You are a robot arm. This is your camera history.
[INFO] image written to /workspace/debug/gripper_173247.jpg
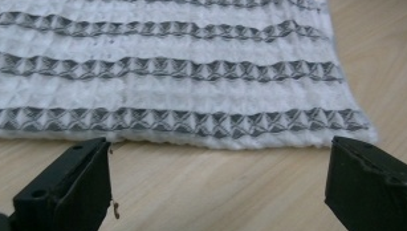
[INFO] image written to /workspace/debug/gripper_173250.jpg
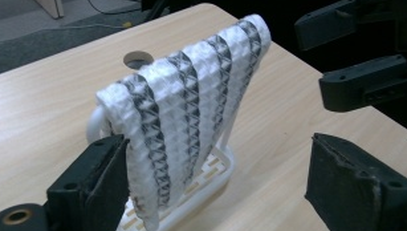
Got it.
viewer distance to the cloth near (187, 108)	18.4 cm
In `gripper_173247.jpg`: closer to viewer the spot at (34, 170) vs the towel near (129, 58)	the spot at (34, 170)
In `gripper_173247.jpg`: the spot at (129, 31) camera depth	18.1 cm
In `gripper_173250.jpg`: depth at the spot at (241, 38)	20.5 cm
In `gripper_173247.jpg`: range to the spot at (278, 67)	17.5 cm
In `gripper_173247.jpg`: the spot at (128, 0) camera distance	20.0 cm
